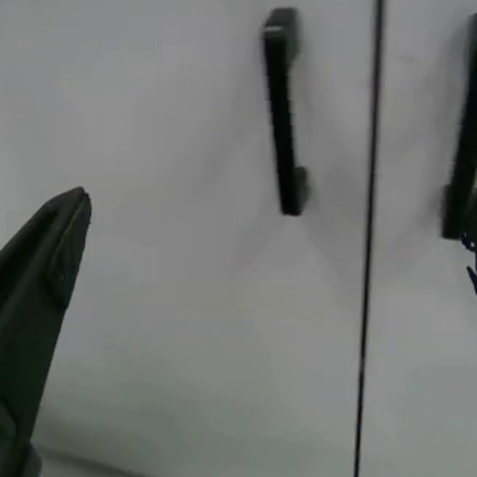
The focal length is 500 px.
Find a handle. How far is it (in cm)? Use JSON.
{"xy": [278, 34], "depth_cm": 20.2}
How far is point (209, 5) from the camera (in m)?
0.225
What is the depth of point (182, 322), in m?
0.402
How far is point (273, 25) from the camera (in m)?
0.203
